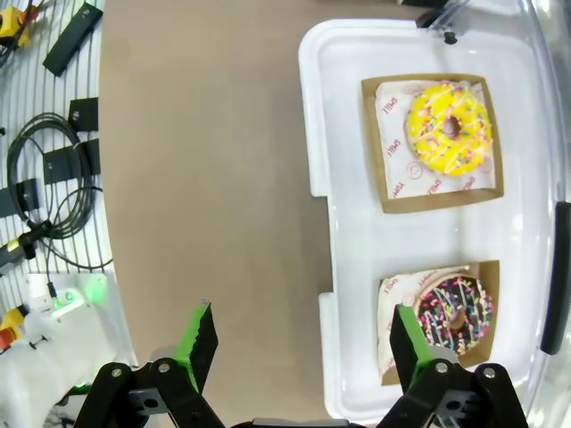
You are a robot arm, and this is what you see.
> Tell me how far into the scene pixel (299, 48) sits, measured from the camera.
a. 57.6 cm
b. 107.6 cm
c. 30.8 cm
c
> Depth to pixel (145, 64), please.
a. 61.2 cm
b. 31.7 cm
b
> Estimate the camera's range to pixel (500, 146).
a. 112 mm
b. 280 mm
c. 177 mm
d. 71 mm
b
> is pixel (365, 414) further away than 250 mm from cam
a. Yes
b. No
a
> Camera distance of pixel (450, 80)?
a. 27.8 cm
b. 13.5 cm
a
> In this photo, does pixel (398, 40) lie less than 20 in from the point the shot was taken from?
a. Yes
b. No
a
